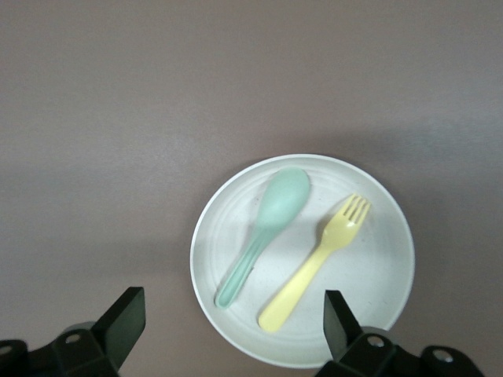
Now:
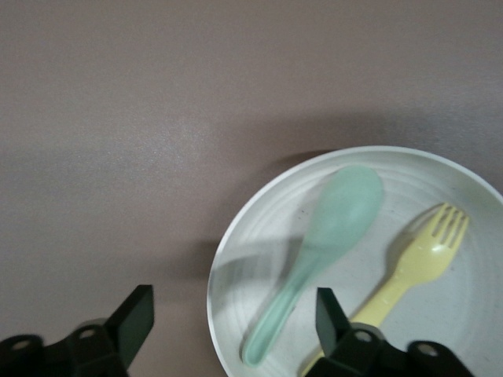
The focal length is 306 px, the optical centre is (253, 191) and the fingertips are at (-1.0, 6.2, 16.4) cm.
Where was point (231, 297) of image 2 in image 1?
[208, 260]
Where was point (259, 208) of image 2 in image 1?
[226, 197]
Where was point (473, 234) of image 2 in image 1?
[374, 215]
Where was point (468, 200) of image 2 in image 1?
[367, 191]
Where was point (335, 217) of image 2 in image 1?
[279, 203]
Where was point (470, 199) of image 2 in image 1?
[368, 191]
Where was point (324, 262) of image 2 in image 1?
[273, 235]
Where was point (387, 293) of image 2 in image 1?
[317, 257]
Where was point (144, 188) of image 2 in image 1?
[147, 184]
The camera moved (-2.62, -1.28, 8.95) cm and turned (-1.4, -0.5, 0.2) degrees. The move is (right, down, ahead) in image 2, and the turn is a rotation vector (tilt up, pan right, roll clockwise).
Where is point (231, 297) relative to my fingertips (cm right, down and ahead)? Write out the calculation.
In image 1: (208, 260)
Lens distortion: small
With the camera's turn undone = (208, 260) rotated by (1.4, 0.5, -0.2) degrees = (211, 252)
Shift in y = 252 - 297 = -45 px
Pixels from centre = 252 - 191 = 61 px
Depth = (focal length × move down - pixels from centre × move ahead) / shift = (306 × (-1.28) - 61 × 8.95) / (-45) = (-391.68 - 545.95) / (-45) = -937.63 / (-45) = 20.8 cm
Right of the camera = (x - centre x) × depth / focal length = (231 - 253) × 20.8 / 306 = -1.5 cm
Down from the camera = (y - centre y) × depth / focal length = (297 - 191) × 20.8 / 306 = 7.2 cm
Offset = (right, down, depth) - fingertips = (-1.5, 7.2, 20.8) - (-1.0, 6.2, 16.4) = (-0.5, 1.0, 4.4) cm
Is that point where the fingertips would close? no
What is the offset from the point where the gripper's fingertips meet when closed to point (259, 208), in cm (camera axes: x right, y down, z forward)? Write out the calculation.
In image 1: (226, 197)
Lens distortion: small
With the camera's turn undone = (226, 197) rotated by (1.4, 0.5, -0.2) degrees = (229, 190)
Shift in x = 229 - 259 = -30 px
Pixels from centre = 229 - 253 = -24 px
Depth = (focal length × move right - pixels from centre × move ahead) / shift = (306 × (-2.62) - (-24) × 8.95) / (-30) = (-801.72 - (-214.8)) / (-30) = -586.92 / (-30) = 19.6 cm
Right of the camera = (x - centre x) × depth / focal length = (259 - 253) × 19.6 / 306 = 0.4 cm
Down from the camera = (y - centre y) × depth / focal length = (208 - 191) × 19.6 / 306 = 1.1 cm
Offset = (right, down, depth) - fingertips = (0.4, 1.1, 19.6) - (-1.0, 6.2, 16.4) = (1.4, -5.1, 3.2) cm
Is that point where the fingertips would close? no
